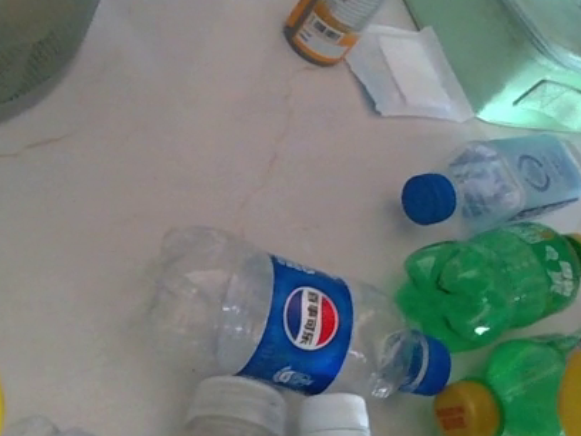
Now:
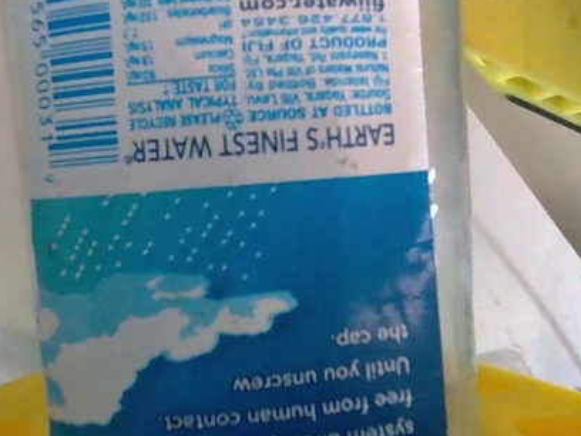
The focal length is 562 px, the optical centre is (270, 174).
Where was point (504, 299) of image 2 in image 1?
out of view
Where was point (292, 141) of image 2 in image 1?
out of view
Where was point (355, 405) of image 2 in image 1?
out of view
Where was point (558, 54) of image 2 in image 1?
out of view
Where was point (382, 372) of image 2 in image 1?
out of view
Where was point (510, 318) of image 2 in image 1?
out of view
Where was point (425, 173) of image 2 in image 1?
out of view
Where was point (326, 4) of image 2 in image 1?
out of view
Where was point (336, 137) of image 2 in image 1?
out of view
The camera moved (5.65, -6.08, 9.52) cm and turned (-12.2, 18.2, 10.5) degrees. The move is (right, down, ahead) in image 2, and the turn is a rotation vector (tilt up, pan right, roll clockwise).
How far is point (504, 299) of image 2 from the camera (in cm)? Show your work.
In image 1: out of view, so can't triangulate
Depth by eye ≈ 46.1 cm
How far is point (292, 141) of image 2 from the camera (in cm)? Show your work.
In image 1: out of view, so can't triangulate
Depth by eye ≈ 5.4 cm
